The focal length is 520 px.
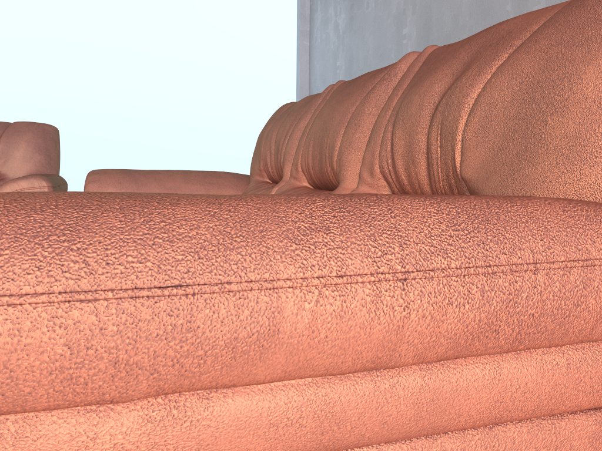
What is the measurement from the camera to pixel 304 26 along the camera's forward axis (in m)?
4.69

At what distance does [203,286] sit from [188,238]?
0.12 ft

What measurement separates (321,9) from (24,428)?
14.8ft

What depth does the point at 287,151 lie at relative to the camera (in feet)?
5.97

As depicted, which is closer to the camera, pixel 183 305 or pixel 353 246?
pixel 183 305

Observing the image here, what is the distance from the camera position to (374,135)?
3.87 feet

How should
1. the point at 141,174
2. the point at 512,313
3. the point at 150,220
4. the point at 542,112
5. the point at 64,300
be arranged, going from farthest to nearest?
the point at 141,174
the point at 542,112
the point at 512,313
the point at 150,220
the point at 64,300

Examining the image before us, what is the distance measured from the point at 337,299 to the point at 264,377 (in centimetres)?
8

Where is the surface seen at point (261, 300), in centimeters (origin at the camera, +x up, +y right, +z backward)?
(-5, -3, -36)

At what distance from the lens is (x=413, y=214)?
1.39 ft

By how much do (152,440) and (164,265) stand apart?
0.43ft

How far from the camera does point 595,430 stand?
529 mm

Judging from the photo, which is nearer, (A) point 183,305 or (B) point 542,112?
(A) point 183,305

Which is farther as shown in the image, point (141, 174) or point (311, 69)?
point (311, 69)

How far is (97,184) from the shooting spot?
6.99 ft

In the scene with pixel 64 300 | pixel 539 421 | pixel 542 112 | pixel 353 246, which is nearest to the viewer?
pixel 64 300

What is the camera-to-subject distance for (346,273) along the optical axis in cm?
38

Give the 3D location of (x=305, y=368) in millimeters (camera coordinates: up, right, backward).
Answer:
(-107, 4, -389)

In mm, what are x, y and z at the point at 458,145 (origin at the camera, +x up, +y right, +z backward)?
(134, 263, -868)

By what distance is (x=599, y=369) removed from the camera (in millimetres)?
495

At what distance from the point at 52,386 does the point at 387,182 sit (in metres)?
0.92

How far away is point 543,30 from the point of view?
784 mm

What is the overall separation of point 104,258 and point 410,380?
261 mm
